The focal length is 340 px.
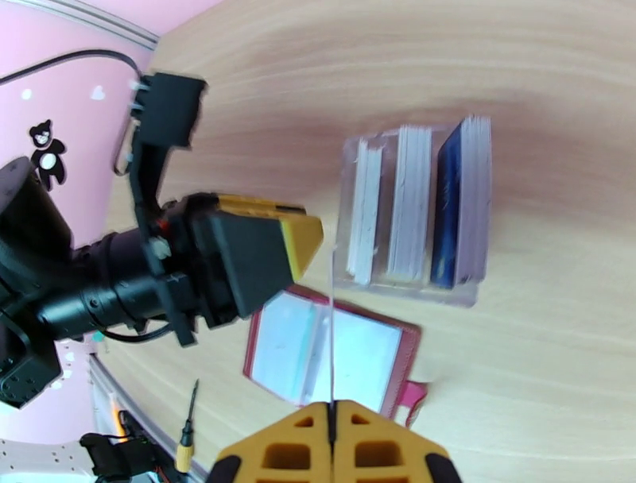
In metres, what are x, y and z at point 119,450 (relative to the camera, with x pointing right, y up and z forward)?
(-0.324, -0.311, 0.358)

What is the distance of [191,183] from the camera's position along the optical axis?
15.37 inches

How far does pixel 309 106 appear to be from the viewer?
1.000 ft

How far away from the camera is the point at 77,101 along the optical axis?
1.538 feet

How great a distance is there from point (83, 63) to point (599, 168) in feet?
2.703

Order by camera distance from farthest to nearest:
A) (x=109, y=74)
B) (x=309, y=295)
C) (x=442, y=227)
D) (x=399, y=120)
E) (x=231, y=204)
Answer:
(x=109, y=74) > (x=309, y=295) > (x=399, y=120) > (x=231, y=204) > (x=442, y=227)

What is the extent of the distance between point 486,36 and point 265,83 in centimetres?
24.1

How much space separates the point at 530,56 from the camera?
19.8 centimetres

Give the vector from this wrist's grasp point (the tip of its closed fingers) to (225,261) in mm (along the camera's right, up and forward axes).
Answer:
(-55, 43, 76)

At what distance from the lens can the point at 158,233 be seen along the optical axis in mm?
158

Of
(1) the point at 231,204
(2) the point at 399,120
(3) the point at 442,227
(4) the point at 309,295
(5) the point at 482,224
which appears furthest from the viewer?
(4) the point at 309,295

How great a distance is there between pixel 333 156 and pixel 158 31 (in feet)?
1.938

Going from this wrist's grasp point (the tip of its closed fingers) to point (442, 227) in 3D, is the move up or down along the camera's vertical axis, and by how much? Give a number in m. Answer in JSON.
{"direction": "up", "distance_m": 0.061}

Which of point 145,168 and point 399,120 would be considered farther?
point 399,120

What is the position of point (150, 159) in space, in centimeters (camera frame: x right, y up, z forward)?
(-10.0, 5.0, 16.2)

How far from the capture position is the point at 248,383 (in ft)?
1.041

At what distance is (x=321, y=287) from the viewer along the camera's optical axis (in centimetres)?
28.2

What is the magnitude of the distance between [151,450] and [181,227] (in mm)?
461

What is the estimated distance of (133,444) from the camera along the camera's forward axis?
38.8cm

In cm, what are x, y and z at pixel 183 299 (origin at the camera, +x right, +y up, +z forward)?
(-7.2, -2.5, 15.4)

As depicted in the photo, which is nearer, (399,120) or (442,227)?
(442,227)

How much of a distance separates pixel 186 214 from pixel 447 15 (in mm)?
281

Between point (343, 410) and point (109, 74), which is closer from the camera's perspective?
point (343, 410)

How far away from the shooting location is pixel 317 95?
301mm

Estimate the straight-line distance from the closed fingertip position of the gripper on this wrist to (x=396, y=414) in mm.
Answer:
176

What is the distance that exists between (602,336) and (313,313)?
0.233m

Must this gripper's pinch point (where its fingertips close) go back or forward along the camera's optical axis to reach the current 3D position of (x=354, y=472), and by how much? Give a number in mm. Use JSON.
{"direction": "back", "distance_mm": 34}
